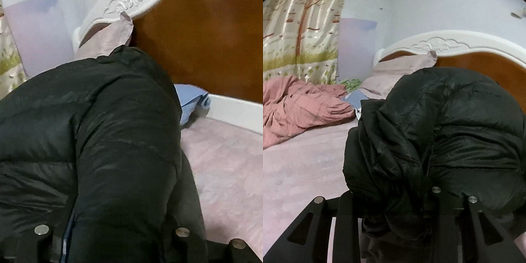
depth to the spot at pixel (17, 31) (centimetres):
99.9
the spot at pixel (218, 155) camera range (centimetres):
33.9
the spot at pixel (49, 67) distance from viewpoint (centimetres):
118.8
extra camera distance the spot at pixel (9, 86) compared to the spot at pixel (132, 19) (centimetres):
40.0
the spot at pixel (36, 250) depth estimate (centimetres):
5.6
